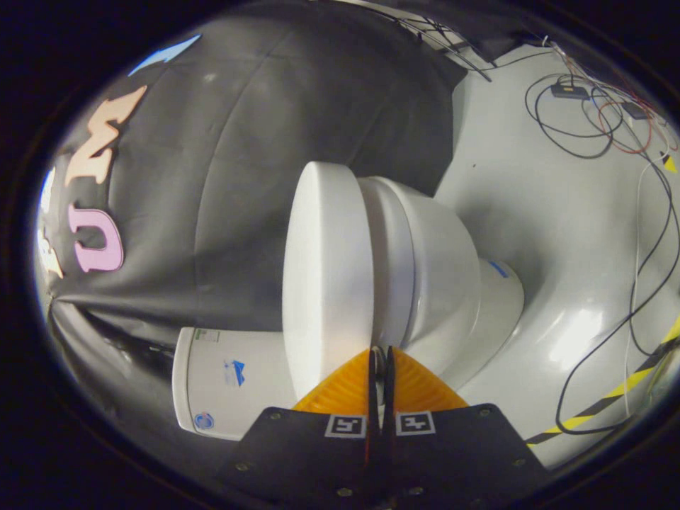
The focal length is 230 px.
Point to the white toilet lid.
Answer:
(327, 276)

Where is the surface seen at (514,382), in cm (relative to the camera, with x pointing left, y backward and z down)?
(-33.5, -29.6, 29.5)

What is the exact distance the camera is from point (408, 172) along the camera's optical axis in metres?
0.659

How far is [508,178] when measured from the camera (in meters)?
0.439

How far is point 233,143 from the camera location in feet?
1.633

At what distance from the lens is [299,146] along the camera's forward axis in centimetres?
54.7

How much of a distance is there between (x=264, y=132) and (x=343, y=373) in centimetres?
62.2

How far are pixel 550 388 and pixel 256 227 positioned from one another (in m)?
0.844

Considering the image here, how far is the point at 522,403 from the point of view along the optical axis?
0.252 m

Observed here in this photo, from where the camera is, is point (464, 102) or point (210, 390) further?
point (464, 102)

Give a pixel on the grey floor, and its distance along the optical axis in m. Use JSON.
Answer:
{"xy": [559, 213], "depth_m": 0.298}

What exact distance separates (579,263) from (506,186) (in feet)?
0.971

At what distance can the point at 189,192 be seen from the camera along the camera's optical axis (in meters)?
0.534

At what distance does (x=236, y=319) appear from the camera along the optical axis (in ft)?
2.677

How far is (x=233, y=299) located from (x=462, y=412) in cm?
84.1

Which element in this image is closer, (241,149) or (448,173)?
(241,149)

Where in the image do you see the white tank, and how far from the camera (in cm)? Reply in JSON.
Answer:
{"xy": [233, 379], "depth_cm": 37.9}

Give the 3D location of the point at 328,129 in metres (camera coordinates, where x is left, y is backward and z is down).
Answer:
(0.046, -0.535, -0.379)

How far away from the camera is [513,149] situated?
1.390 feet

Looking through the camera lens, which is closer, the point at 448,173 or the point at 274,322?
the point at 448,173
